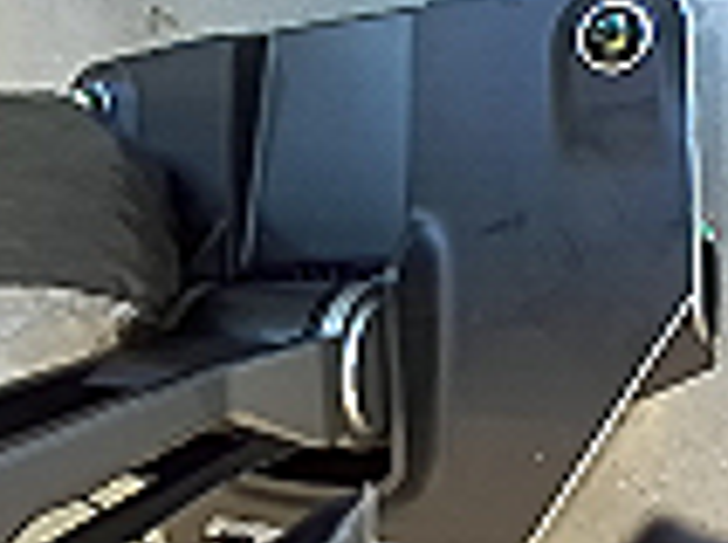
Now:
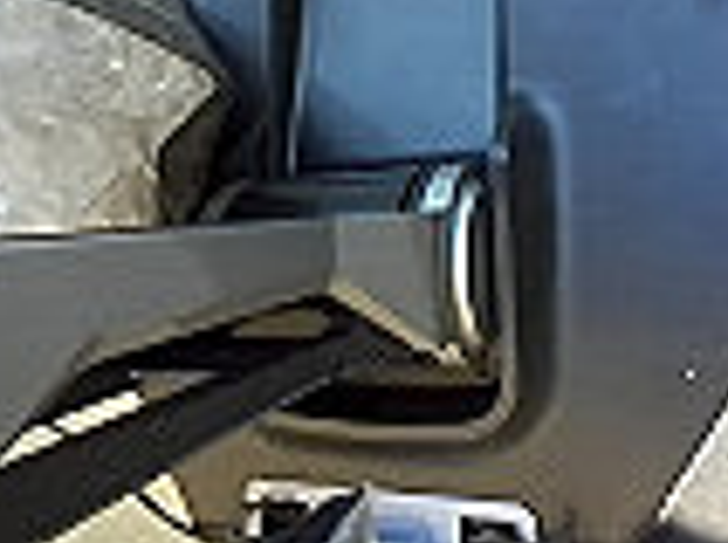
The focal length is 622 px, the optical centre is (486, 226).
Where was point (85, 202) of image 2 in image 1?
[83, 326]
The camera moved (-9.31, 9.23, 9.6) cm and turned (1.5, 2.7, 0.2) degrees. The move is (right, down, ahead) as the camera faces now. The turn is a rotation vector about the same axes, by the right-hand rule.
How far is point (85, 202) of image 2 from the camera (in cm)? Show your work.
In image 1: (83, 326)
Lens distortion: small
Without the rotation = (83, 326) rotated by (-1.5, -2.7, -0.2) degrees = (38, 348)
Disparity in y = 348 - 202 = 146 px
Pixels from centre = 348 - 226 = 122 px
Depth = (focal length * move down - pixels from centre * move ahead) / disparity = (622 * 9.23 - 122 * 9.6) / 146 = (5741.06 - 1171.2) / 146 = 4569.86 / 146 = 31.3 cm
